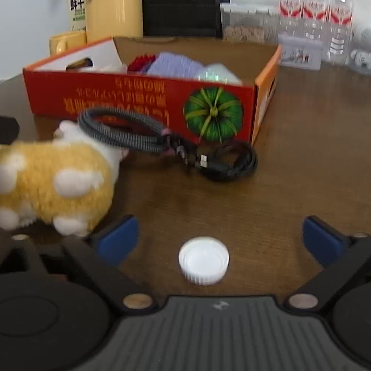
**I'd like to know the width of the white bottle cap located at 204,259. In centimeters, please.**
approx. 3.1 cm

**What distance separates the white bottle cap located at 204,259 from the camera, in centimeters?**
approx. 16.2 cm

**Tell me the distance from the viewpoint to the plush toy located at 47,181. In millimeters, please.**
approx. 147 mm

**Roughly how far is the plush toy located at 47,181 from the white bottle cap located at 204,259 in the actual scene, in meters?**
approx. 0.107 m

